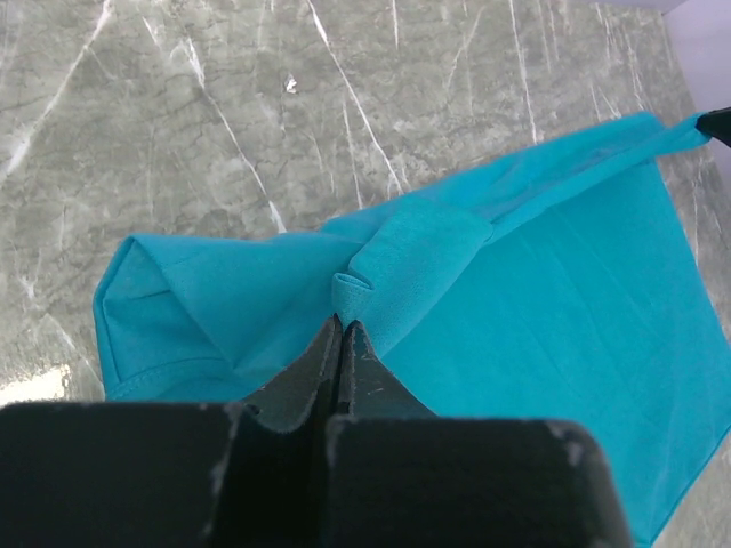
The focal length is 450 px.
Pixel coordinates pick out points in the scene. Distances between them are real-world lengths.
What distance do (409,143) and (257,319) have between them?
7.60 inches

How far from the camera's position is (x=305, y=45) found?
1.016 feet

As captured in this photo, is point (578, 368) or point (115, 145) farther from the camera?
point (578, 368)

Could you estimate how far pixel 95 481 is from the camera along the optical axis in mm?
30

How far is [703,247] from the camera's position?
1.771 ft

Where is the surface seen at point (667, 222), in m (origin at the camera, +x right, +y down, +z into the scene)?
(0.345, -0.062, 0.503)

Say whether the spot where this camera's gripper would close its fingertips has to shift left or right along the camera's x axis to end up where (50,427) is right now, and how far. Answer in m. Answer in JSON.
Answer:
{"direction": "left", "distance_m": 0.017}

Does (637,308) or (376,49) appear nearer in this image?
(376,49)

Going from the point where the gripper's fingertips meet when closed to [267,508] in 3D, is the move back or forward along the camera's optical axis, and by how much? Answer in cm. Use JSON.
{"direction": "back", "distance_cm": 10.0}

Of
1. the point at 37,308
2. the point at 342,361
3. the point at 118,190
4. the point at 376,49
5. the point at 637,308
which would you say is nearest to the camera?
the point at 342,361

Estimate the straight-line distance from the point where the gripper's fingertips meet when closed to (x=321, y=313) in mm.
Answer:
79

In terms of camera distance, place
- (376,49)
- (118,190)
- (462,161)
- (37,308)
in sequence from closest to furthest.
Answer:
(37,308), (118,190), (376,49), (462,161)

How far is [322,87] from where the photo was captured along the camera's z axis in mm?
310

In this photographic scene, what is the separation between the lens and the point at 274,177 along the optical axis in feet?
0.92

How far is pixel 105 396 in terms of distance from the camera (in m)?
0.21

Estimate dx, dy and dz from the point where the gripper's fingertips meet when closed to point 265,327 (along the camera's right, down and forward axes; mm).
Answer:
(-42, 7, 70)

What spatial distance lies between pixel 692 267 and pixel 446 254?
1.473ft

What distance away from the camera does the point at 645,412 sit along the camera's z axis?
1.363 ft

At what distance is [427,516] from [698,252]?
2.112ft

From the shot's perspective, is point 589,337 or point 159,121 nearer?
point 159,121

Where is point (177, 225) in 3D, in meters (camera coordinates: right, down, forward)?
(-0.102, -0.028, 0.245)

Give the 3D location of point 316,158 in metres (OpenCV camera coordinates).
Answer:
(-0.031, -0.079, 0.297)

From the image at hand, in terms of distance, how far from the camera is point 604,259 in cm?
43.1

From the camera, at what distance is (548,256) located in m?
0.39

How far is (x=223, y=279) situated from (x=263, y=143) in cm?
11.0

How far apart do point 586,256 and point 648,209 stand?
0.14 metres
